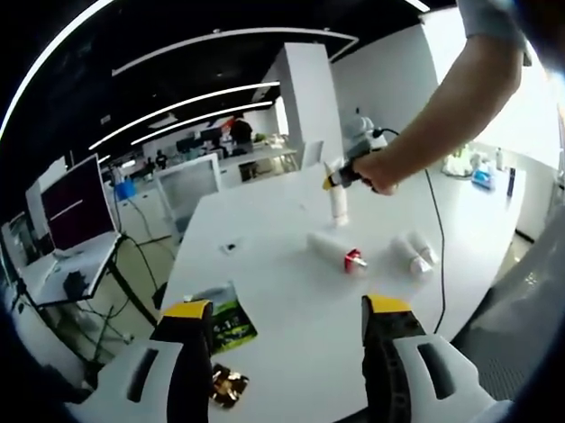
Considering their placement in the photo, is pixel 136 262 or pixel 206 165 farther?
pixel 136 262

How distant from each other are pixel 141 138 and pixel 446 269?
22.721 ft

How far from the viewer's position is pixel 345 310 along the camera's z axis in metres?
0.264

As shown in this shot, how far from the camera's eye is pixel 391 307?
80mm

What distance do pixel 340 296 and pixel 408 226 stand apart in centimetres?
29.5

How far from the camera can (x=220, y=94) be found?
13.728ft

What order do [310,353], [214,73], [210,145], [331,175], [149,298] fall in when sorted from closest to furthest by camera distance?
1. [310,353]
2. [331,175]
3. [149,298]
4. [214,73]
5. [210,145]

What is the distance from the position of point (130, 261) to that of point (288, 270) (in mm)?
2690

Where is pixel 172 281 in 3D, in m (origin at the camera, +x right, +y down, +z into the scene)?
(-0.278, 0.175, 0.402)

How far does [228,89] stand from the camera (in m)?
4.046

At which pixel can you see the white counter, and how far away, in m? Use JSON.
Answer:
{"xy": [294, 312], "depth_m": 0.283}

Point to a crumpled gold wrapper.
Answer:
[227, 388]

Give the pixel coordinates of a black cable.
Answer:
[442,234]

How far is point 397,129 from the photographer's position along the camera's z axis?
7.791 ft

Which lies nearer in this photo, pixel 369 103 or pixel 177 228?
pixel 177 228

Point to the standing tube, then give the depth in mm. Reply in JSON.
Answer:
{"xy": [340, 205], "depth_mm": 480}

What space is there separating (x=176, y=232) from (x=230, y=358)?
1.186m

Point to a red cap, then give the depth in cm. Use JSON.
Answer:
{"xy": [350, 262], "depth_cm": 33.4}

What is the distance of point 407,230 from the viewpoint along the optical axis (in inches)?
16.26

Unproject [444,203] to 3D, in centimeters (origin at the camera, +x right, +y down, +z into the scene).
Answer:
(55.9, -2.8, 48.5)

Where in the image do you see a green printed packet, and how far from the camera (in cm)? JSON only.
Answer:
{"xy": [226, 321], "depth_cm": 28.0}

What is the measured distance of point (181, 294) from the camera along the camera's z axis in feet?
1.160

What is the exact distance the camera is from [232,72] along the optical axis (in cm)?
326.5
